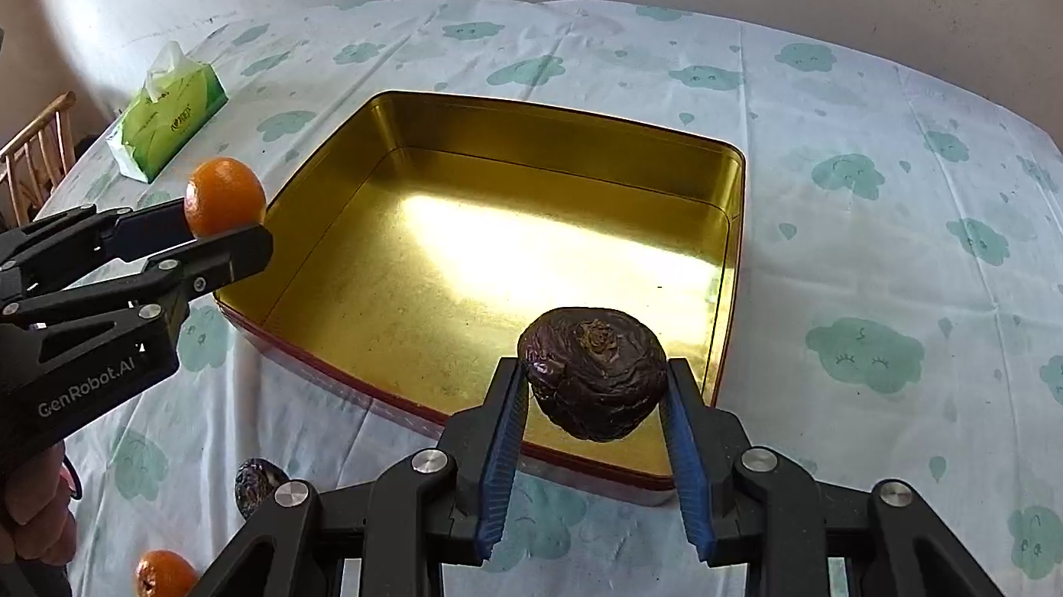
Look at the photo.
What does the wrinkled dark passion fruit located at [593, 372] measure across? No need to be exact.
Something like 4 centimeters.
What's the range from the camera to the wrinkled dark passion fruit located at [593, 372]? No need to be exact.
11 centimeters or so.
